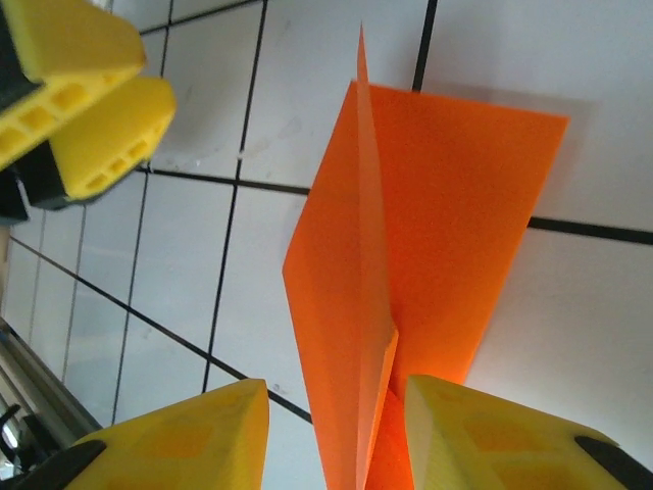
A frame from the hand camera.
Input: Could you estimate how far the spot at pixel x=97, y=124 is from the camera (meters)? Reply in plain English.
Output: The estimated depth of the spot at pixel x=97, y=124 from the camera is 0.170 meters.
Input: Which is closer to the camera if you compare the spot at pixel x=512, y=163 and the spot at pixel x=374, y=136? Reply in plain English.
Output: Of the spot at pixel x=374, y=136 and the spot at pixel x=512, y=163, the one nearer the lens is the spot at pixel x=512, y=163.
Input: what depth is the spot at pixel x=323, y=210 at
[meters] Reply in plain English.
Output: From the lens, the spot at pixel x=323, y=210 is about 0.179 meters away.
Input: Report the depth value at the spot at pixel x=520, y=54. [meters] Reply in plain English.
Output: The spot at pixel x=520, y=54 has a depth from the camera of 0.133 meters.
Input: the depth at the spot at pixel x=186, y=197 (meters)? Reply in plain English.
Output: The z-distance from the camera to the spot at pixel x=186, y=197 is 0.251 meters.
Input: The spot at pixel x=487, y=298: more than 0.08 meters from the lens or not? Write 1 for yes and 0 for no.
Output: 1
